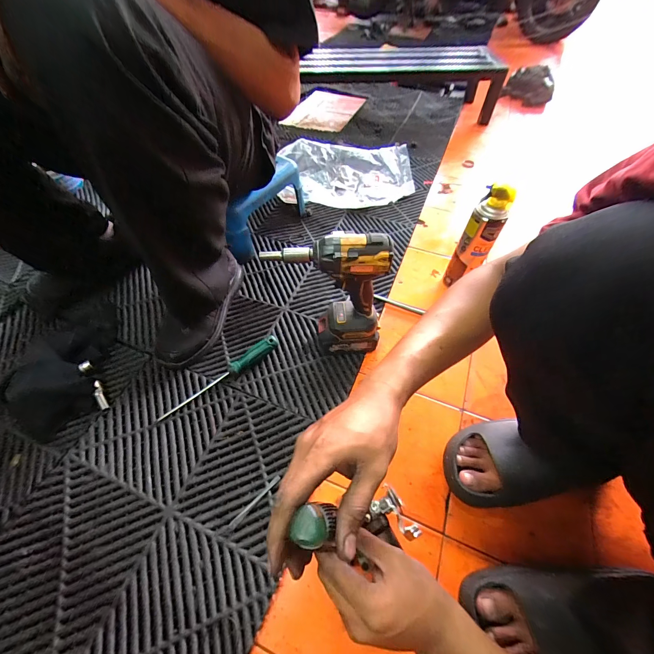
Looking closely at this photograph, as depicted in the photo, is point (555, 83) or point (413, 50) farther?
point (555, 83)

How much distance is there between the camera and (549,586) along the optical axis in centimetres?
35.5

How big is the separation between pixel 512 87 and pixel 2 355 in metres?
2.03

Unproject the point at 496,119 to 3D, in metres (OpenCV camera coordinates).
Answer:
(0.738, -0.905, 1.291)

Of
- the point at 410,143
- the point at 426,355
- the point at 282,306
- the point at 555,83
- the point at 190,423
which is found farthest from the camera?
the point at 555,83

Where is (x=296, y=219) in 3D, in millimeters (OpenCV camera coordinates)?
(-89, -313, 863)

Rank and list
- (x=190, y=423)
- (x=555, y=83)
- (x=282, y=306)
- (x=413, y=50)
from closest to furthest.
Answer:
(x=190, y=423), (x=282, y=306), (x=413, y=50), (x=555, y=83)

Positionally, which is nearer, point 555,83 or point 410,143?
point 410,143

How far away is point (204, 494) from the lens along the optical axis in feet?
1.51

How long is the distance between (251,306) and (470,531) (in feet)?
1.86

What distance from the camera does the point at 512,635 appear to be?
34.6cm

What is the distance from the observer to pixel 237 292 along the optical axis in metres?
0.70

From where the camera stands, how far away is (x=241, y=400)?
0.54 meters

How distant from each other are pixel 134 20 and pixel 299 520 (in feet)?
1.22

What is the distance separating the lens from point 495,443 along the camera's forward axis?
45.5 cm

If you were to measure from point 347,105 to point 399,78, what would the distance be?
0.844ft

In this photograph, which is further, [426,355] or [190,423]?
[190,423]

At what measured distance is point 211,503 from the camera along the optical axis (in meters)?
0.45

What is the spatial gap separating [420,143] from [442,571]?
127.3 cm

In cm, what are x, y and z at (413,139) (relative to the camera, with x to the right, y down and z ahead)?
(32.6, -70.6, 111.9)

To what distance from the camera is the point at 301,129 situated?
1.23 meters

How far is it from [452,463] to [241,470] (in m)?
0.33

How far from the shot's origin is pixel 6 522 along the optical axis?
1.425ft
